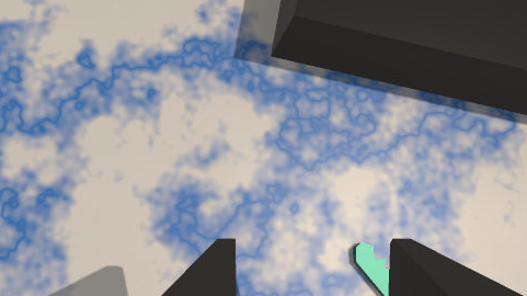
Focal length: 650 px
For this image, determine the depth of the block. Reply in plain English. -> The block is at a depth of 7.0 in.
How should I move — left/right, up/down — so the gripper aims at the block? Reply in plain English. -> Getting the TCP in line with the block takes 1.5 in right and 2.0 in up.
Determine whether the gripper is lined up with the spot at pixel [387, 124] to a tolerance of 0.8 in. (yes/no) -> no
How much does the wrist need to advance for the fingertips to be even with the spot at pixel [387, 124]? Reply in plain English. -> In the pointing direction, the distance still to close between the jaws and the spot at pixel [387, 124] is 3.1 in.
